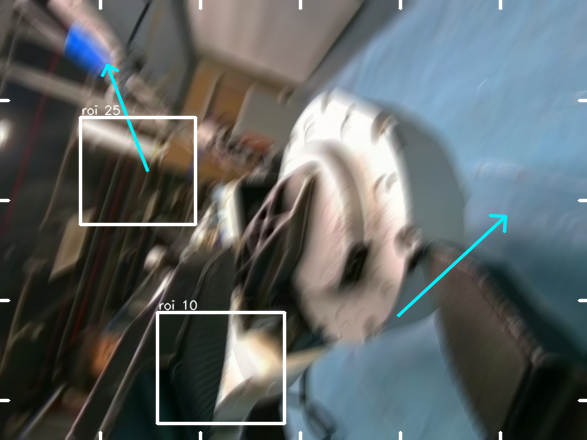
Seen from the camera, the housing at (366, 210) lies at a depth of 0.11 meters.
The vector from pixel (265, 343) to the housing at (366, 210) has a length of 0.11 meters.
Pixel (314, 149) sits 0.12 meters from the camera.
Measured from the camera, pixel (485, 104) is 0.24 meters away.
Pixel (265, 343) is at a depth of 0.19 meters.
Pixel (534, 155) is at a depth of 0.19 meters.
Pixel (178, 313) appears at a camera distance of 0.07 meters.
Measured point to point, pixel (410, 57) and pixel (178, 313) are 0.41 meters apart.
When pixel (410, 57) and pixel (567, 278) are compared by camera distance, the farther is pixel (410, 57).
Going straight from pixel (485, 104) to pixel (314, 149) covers 0.18 meters.
